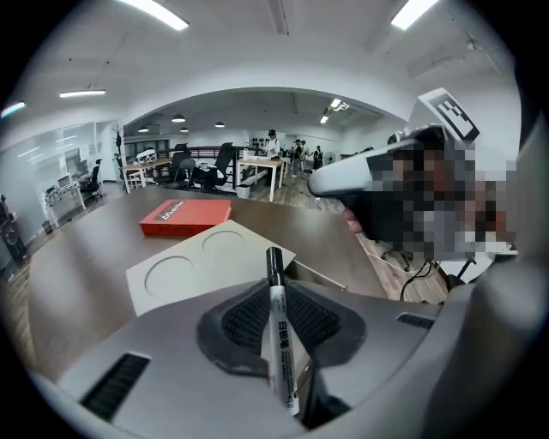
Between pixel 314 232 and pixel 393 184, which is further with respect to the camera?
pixel 314 232

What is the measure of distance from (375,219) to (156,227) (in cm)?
44.0

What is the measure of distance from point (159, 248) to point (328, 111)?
5464mm

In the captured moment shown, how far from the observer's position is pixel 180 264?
0.170 metres

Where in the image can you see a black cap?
(274, 267)

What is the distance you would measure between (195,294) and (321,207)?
2767 millimetres

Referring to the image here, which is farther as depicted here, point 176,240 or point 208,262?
point 176,240

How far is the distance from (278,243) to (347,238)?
224mm

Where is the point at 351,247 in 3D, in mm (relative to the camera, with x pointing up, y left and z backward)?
(-83, -220, -336)

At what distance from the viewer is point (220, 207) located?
38.0 cm

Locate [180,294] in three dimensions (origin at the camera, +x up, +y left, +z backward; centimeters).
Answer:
(-9.7, 12.0, -13.0)

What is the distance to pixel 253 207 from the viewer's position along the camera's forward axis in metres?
0.489

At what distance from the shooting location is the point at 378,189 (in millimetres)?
90

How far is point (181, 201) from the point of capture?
1.284ft

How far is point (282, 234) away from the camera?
1.179 ft

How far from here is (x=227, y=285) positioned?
0.155 meters

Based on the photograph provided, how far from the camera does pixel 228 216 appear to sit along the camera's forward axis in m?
0.381

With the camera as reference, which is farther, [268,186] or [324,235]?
[268,186]
